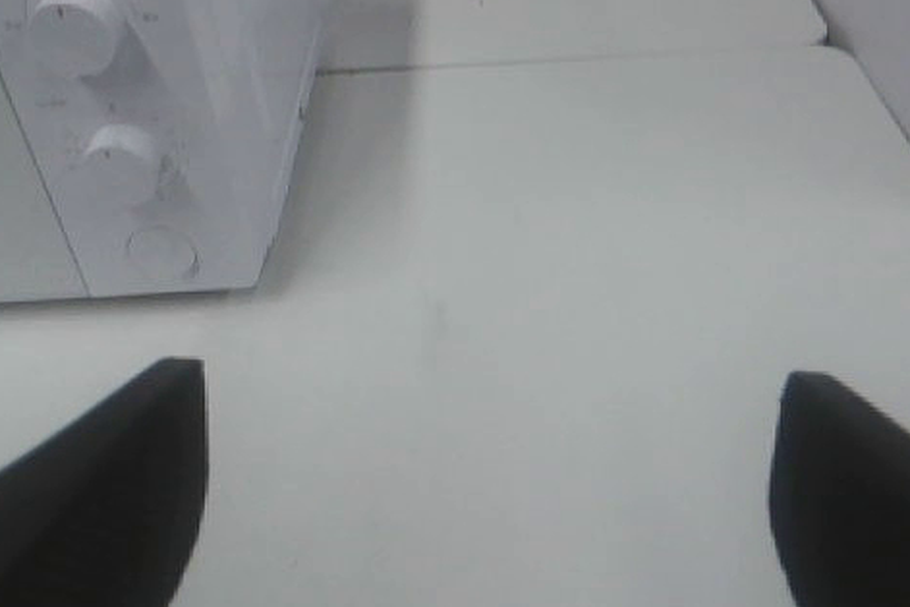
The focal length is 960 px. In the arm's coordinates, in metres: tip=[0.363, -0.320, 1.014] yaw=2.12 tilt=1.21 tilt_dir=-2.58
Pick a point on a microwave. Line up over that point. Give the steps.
Microwave: pixel (93, 43)
Going straight down, the gripper lands: below the picture
Offset right in the picture ≈ -0.176 m
Offset up in the picture ≈ 0.292 m
Picture right, in the arm's axes = (cos(yaw), sin(yaw)) = (cos(2.12), sin(2.12)) = (-0.522, 0.853)
Picture up, in the arm's axes = (-sin(yaw), cos(yaw)) = (-0.853, -0.522)
Move = offset right × picture right + offset up × picture up = -0.176 × (-0.522, 0.853) + 0.292 × (-0.853, -0.522) = (-0.157, -0.303) m
Goal = tip + move = (0.363, -0.320) + (-0.157, -0.303) = (0.206, -0.623) m
Distance to move = √((-0.157)² + (-0.303)²) = 0.341 m
Lined up already (within 0.02 m)? 0.341 ≥ 0.02, so no
